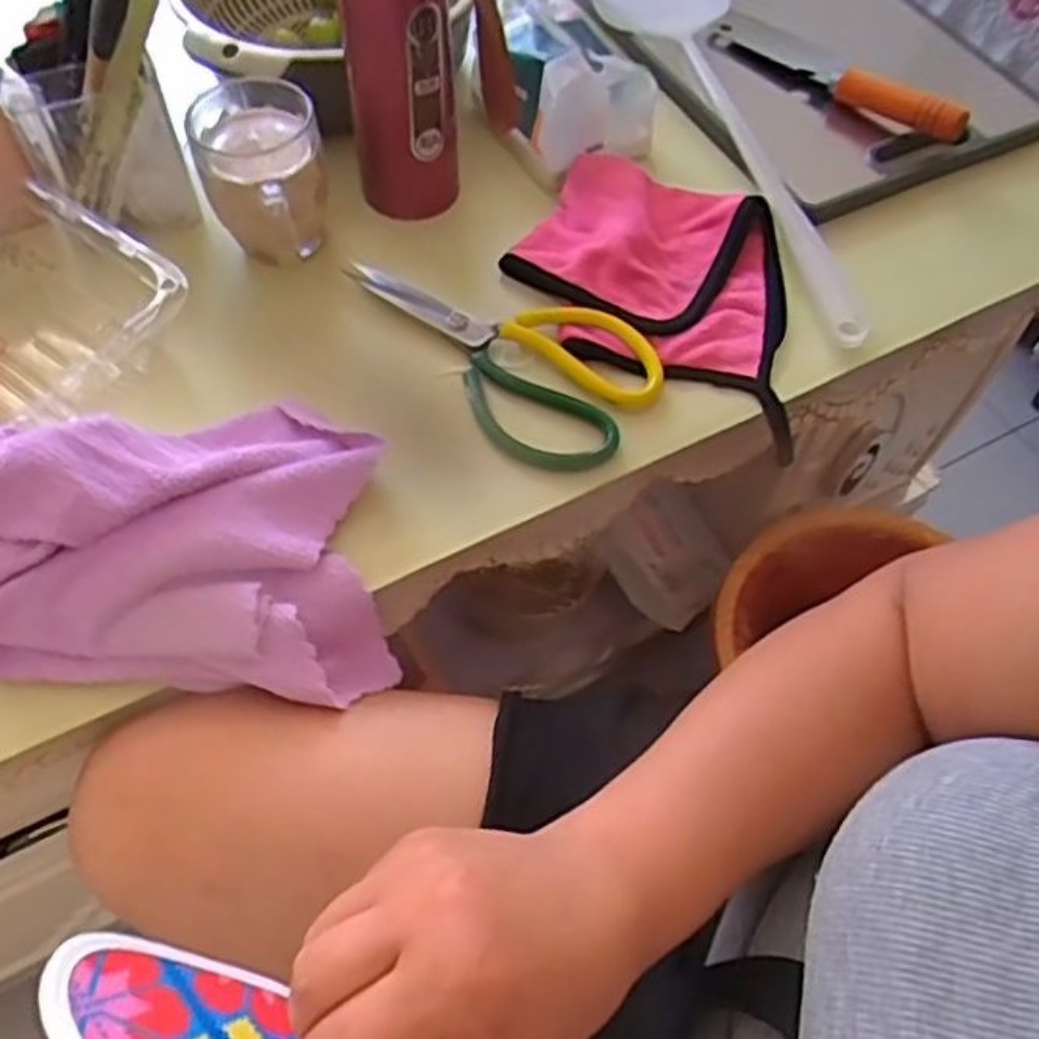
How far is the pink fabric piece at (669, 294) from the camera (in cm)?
57.9
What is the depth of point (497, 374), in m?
0.553
